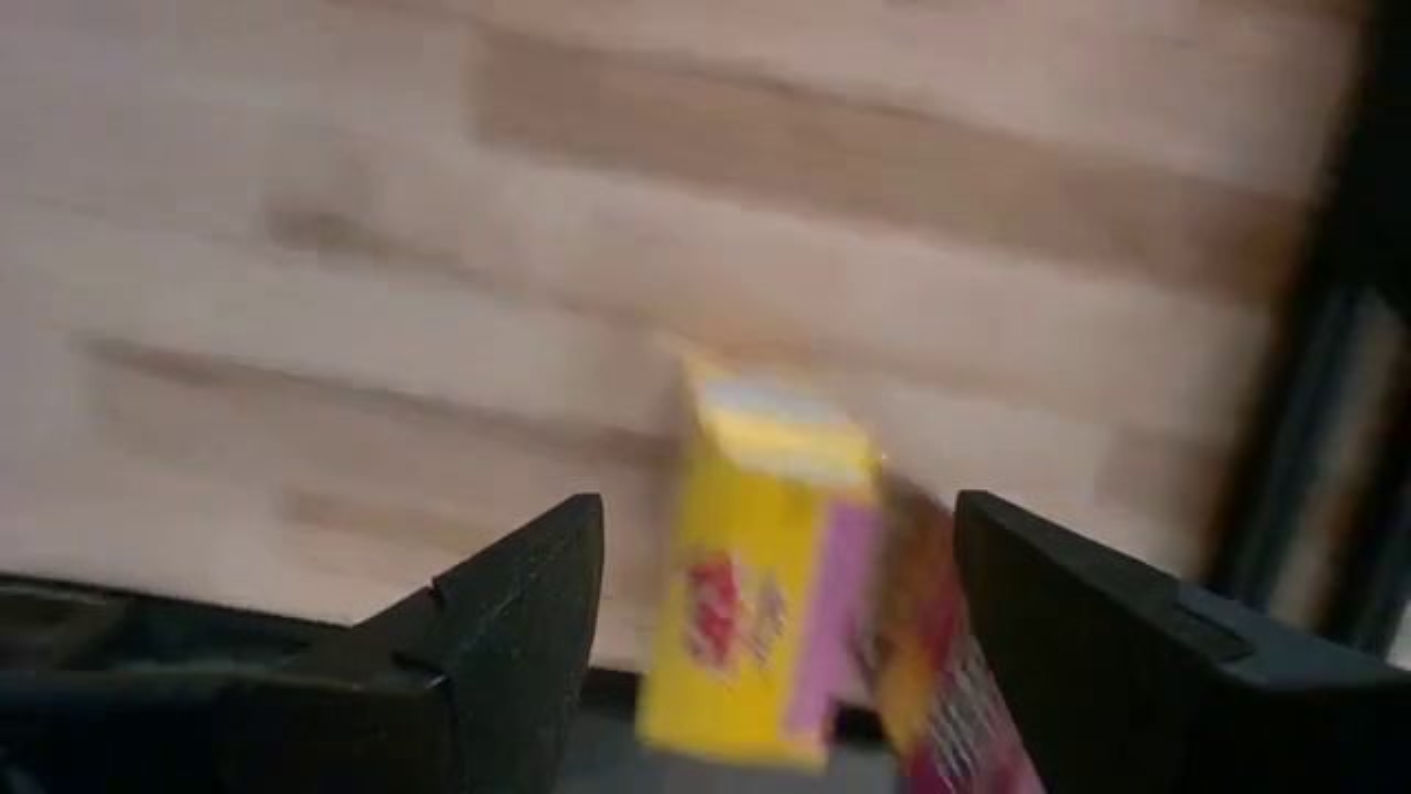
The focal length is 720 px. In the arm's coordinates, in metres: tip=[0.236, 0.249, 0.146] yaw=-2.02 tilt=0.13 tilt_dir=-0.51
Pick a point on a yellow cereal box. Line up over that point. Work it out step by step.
Yellow cereal box: at (772, 554)
Where the gripper would land: (767, 461)
Error right in the image ≈ 0.001 m
Error up in the image ≈ -0.018 m
Image right, in the arm's axes = (cos(yaw), sin(yaw)) = (cos(-2.02), sin(-2.02)) = (-0.434, -0.901)
Image up, in the arm's axes = (-sin(yaw), cos(yaw)) = (0.901, -0.434)
Move = error right × image right + error up × image up = 0.001 × (-0.434, -0.901) + (-0.018) × (0.901, -0.434) = (-0.017, 0.007) m
Goal = tip + move = (0.236, 0.249) + (-0.017, 0.007) = (0.219, 0.256) m
Distance to move = √((-0.017)² + 0.007²) = 0.018 m
Lined up before the move (within 0.02 m)? 0.018 < 0.02, so yes
